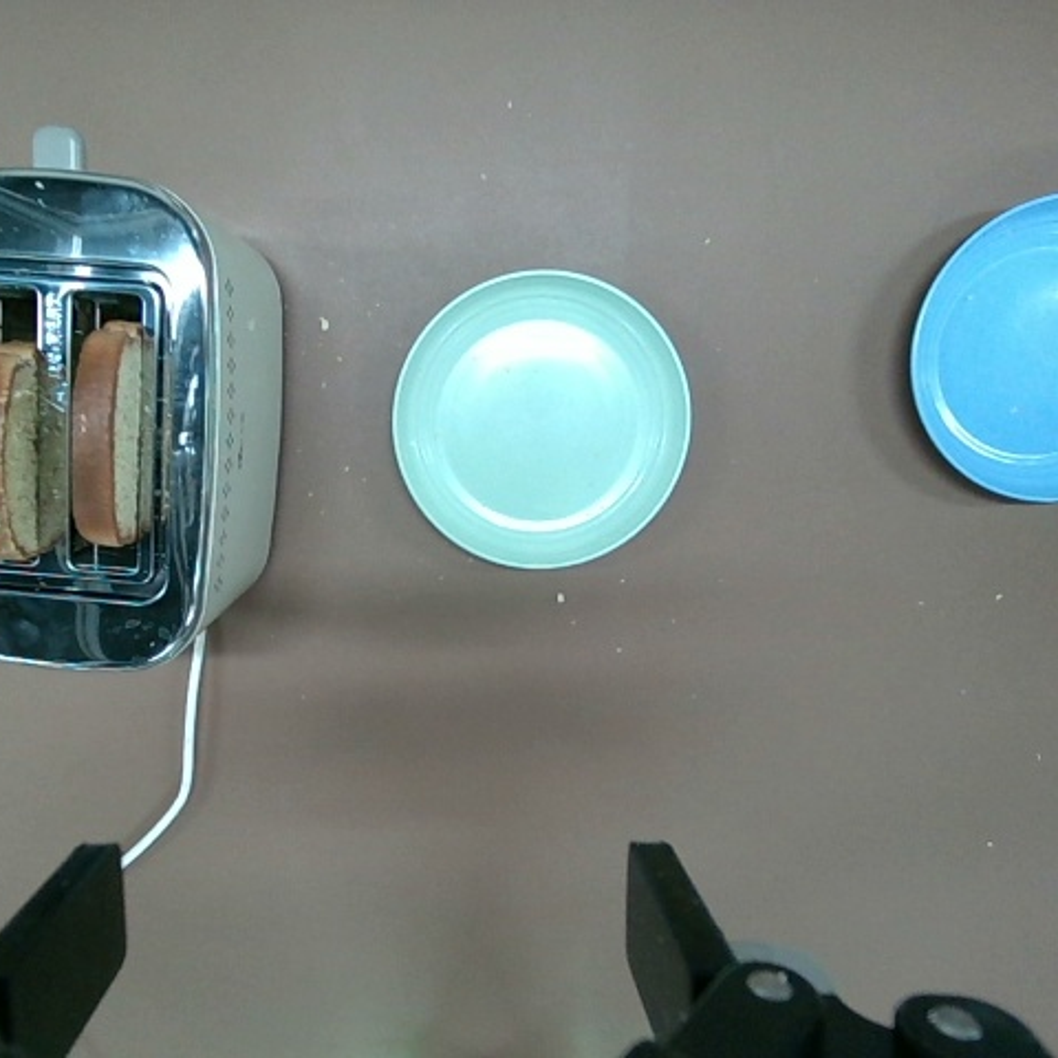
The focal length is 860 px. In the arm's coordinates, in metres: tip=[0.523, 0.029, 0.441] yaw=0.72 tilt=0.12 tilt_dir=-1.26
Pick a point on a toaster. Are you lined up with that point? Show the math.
Toaster: pixel (36, 254)
Where the gripper would land: (448, 503)
Error right in the image ~ -0.190 m
Error up in the image ~ 0.149 m
Image right, in the arm's axes = (cos(yaw), sin(yaw)) = (cos(0.72), sin(0.72)) = (0.752, 0.659)
Image up, in the arm's axes = (-sin(yaw), cos(yaw)) = (-0.659, 0.752)
Move = error right * image right + error up * image up = -0.190 * (0.752, 0.659) + 0.149 * (-0.659, 0.752) = (-0.241, -0.013) m
New position = tip + move = (0.523, 0.029) + (-0.241, -0.013) = (0.282, 0.016) m
Length of the move = sqrt((-0.241)**2 + (-0.013)**2) = 0.241 m
Lined up (within 0.02 m)? 0.241 >= 0.02, so no
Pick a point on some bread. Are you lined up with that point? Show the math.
Bread: pixel (113, 384)
Where the gripper would land: (448, 503)
Error right in the image ~ -0.140 m
Error up in the image ~ 0.088 m
Image right, in the arm's axes = (cos(yaw), sin(yaw)) = (cos(0.72), sin(0.72)) = (0.752, 0.659)
Image up, in the arm's axes = (-sin(yaw), cos(yaw)) = (-0.659, 0.752)
Move = error right * image right + error up * image up = -0.140 * (0.752, 0.659) + 0.088 * (-0.659, 0.752) = (-0.163, -0.026) m
New position = tip + move = (0.523, 0.029) + (-0.163, -0.026) = (0.360, 0.003) m
Length of the move = sqrt((-0.163)**2 + (-0.026)**2) = 0.165 m
Lined up (within 0.02 m)? 0.165 >= 0.02, so no
